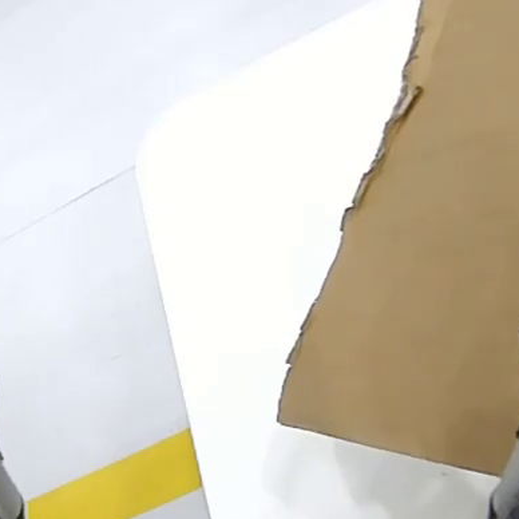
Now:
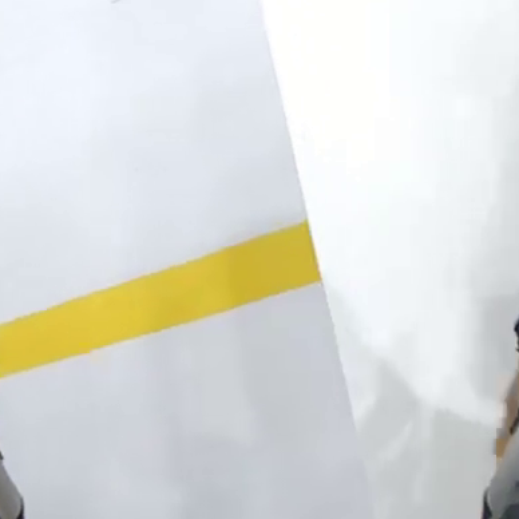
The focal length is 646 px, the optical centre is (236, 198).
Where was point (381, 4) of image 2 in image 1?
[232, 254]
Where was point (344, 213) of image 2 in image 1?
[208, 417]
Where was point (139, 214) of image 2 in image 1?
[98, 404]
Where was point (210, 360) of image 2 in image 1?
out of view
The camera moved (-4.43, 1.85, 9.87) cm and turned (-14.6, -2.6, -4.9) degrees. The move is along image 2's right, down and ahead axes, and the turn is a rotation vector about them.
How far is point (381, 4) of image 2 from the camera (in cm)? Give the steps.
In image 1: (232, 254)
Lens distortion: small
With the camera's turn undone = (232, 254) rotated by (14.6, 2.6, 4.9) degrees = (264, 89)
Disparity in x = 264 - 381 = -117 px
Pixels from centre = 264 - 236 = 28 px
Depth = (focal length * move right - pixels from centre * move ahead) / disparity = (646 * (-4.43) - 28 * 9.87) / (-117) = (-2861.78 - 276.36) / (-117) = -3138.14 / (-117) = 26.8 cm
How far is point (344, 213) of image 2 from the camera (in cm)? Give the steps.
In image 1: (208, 417)
Lens distortion: small
With the camera's turn undone = (208, 417) rotated by (14.6, 2.6, 4.9) degrees = (227, 243)
Disparity in x = 227 - 344 = -117 px
Pixels from centre = 227 - 236 = -9 px
Depth = (focal length * move right - pixels from centre * move ahead) / disparity = (646 * (-4.43) - (-9) * 9.87) / (-117) = (-2861.78 - (-88.83)) / (-117) = -2772.95 / (-117) = 23.7 cm
